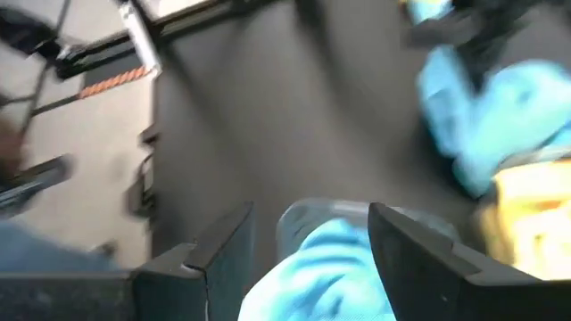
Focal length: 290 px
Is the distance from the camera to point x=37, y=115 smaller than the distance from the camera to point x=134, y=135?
No
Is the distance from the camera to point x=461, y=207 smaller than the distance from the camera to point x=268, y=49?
Yes
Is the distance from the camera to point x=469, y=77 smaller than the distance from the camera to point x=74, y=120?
Yes
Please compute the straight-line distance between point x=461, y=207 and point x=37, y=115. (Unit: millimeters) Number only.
2648
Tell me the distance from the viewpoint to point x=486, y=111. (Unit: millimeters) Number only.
331
